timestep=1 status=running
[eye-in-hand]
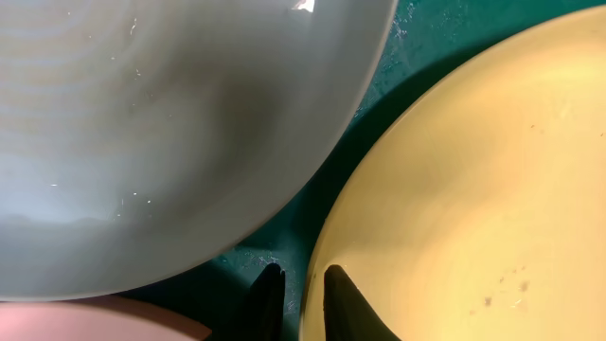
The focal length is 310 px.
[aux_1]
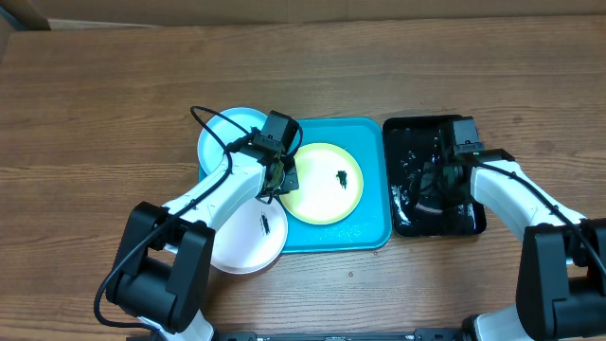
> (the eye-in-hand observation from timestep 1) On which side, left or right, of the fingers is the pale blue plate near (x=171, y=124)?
Left
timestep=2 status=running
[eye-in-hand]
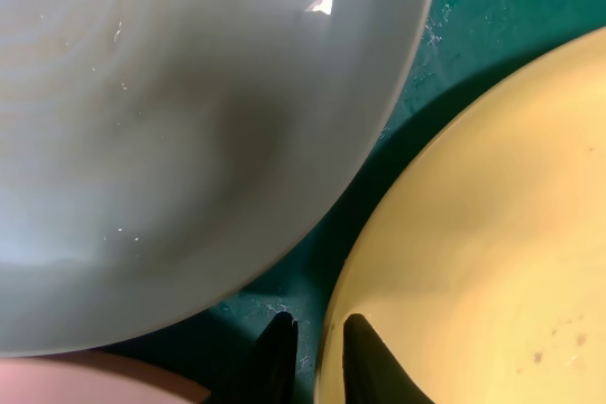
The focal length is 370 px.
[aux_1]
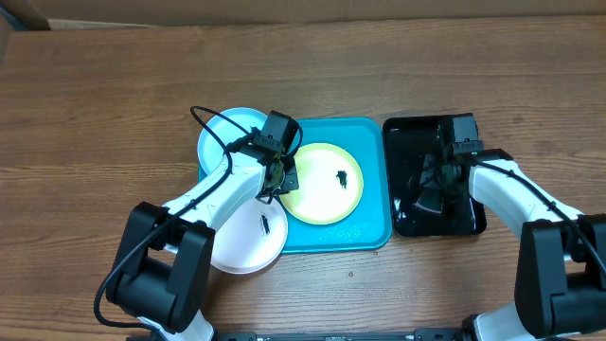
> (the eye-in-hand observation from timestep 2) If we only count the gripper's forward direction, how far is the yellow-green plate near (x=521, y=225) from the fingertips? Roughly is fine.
About 2 centimetres
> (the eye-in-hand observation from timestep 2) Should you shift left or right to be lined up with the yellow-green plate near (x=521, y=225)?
Right
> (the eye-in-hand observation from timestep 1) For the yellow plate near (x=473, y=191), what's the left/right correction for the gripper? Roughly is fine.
6 centimetres to the right
